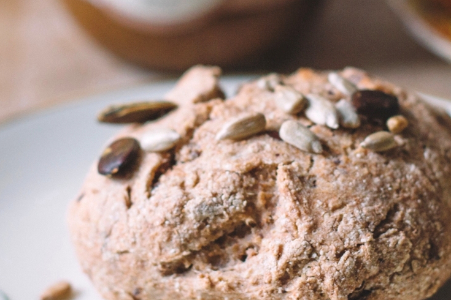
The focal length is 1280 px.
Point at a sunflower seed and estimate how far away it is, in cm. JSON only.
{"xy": [136, 112], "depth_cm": 26.8}
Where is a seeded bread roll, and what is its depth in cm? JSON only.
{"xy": [280, 216], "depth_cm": 24.6}
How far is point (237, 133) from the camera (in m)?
0.26
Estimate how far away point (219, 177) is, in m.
0.25
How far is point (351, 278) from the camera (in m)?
0.24
